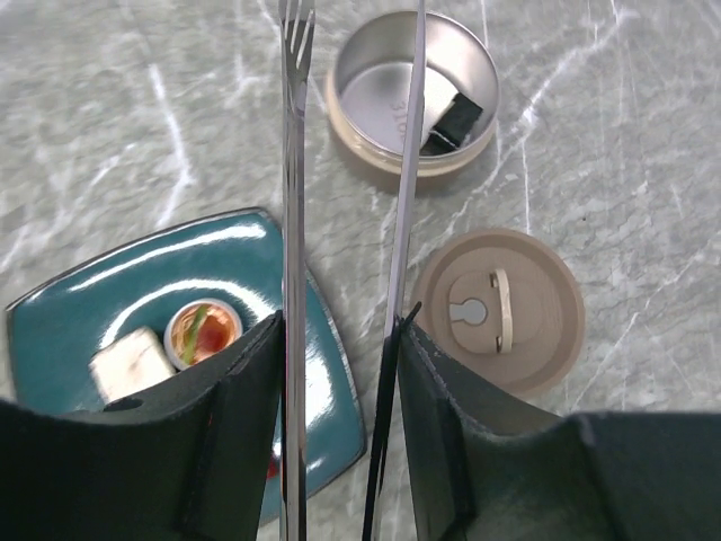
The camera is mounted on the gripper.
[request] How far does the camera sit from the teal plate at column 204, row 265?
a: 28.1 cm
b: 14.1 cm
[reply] a
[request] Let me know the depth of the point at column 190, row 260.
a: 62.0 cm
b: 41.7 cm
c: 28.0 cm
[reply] c
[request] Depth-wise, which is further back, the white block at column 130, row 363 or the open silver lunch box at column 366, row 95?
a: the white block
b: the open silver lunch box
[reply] b
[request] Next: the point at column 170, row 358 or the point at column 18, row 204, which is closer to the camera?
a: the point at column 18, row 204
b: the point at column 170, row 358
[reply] b
